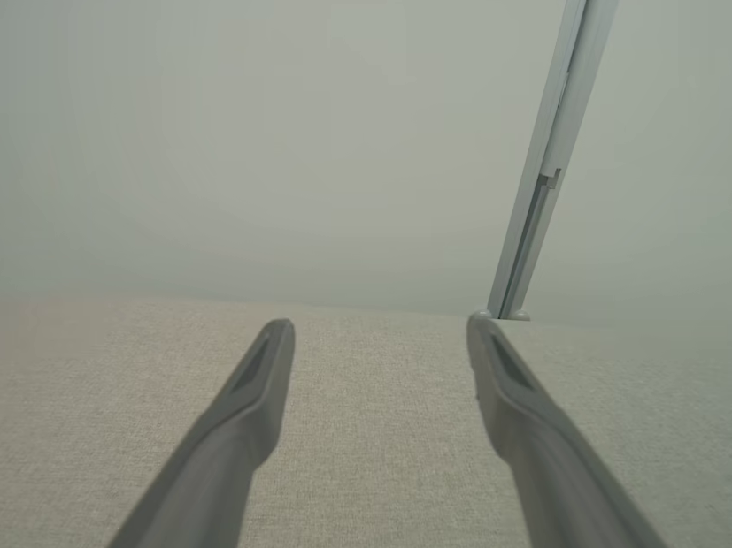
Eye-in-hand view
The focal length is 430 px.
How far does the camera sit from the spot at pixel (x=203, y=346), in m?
about 0.365 metres
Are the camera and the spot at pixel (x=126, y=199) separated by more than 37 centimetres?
yep
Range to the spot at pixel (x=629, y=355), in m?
about 0.426 metres
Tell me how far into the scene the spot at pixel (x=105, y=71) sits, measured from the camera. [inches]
about 23.5 inches
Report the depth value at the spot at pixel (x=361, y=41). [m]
about 0.616 metres
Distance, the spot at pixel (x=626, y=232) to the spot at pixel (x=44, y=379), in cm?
about 84.1 centimetres
